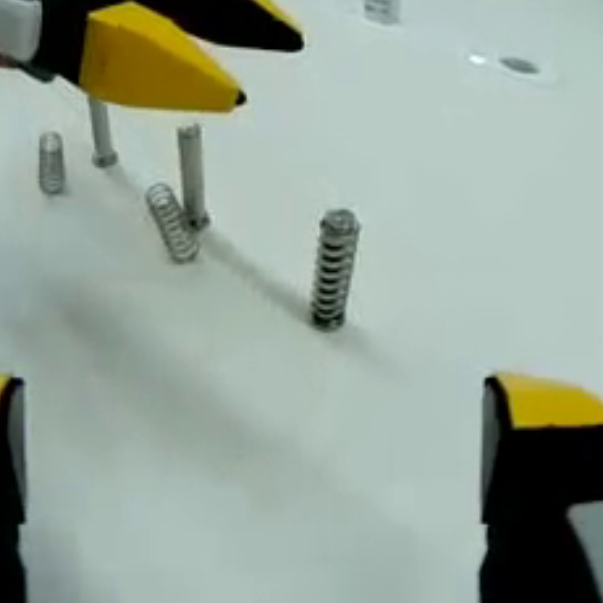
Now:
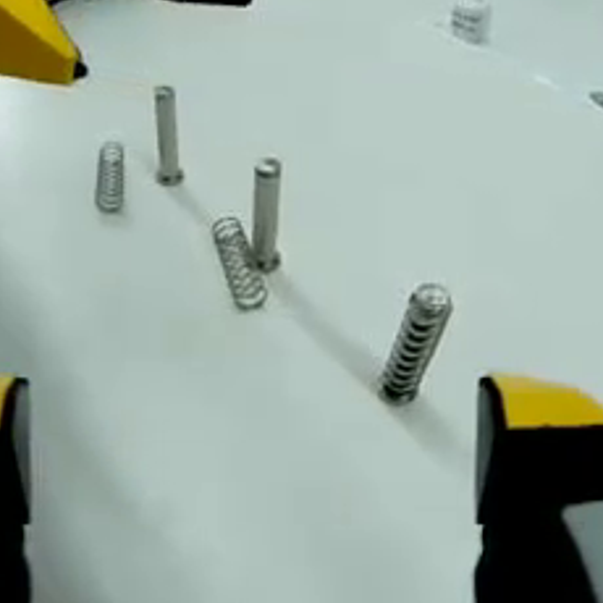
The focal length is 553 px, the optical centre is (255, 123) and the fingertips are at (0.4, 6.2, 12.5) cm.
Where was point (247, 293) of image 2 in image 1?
[182, 249]
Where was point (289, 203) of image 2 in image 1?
[213, 163]
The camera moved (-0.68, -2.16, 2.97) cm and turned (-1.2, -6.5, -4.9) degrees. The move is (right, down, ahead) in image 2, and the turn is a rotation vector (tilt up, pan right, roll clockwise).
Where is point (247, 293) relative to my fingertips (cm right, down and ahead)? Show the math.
Same point in image 1: (182, 249)
Lens distortion: small
Corrected for the turn = (182, 249) rotated by (1.2, 6.5, 4.9) degrees = (235, 232)
Disparity in y = 232 - 293 = -61 px
Pixels from centre = 232 - 123 = 109 px
Depth = (focal length · move down - pixels from centre · move ahead) / disparity = (553 · (-2.16) - 109 · 2.97) / (-61) = (-1194.48 - 323.73) / (-61) = -1518.21 / (-61) = 24.9 cm
Right of the camera ≈ -0.4 cm
Down from the camera ≈ 7.9 cm
From the fingertips = (right, down, depth) - fingertips = (-0.4, 7.9, 24.9) - (0.4, 6.2, 12.5) = (-0.8, 1.7, 12.4) cm
Between the fingers? no
